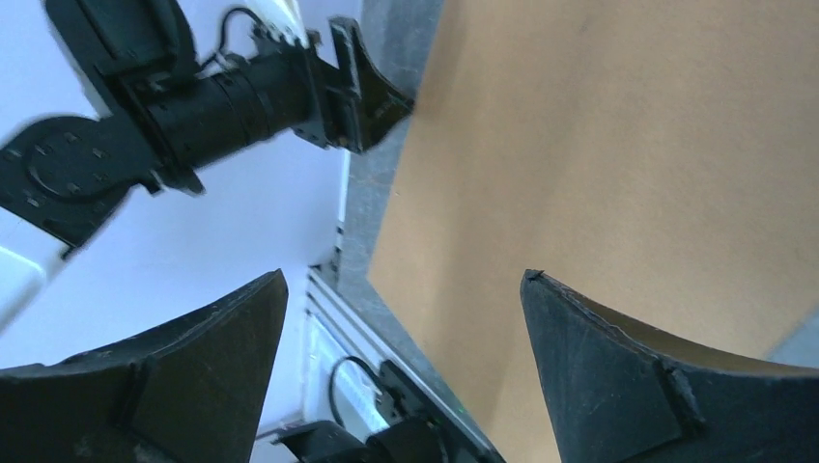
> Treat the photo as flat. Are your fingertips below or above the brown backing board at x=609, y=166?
Below.
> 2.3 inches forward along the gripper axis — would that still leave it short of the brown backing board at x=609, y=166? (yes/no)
yes
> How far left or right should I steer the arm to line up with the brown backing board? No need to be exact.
5 inches right.
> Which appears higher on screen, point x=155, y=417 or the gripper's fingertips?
The gripper's fingertips.
